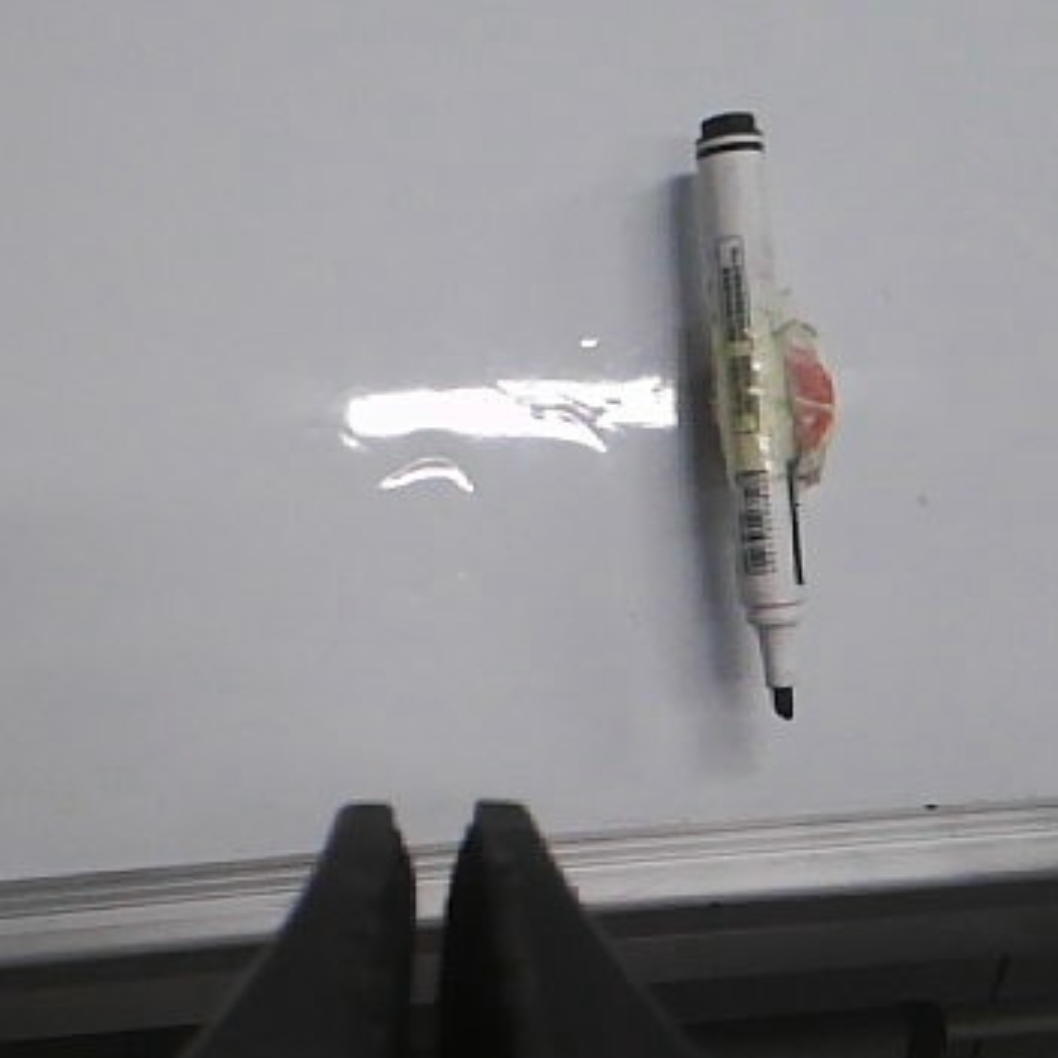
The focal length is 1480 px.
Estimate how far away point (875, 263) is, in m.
0.36
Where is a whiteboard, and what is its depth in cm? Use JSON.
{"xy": [88, 411], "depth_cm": 34.1}
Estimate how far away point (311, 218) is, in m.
0.35
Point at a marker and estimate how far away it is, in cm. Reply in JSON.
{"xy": [730, 203], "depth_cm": 33.7}
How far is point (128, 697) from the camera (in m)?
0.34
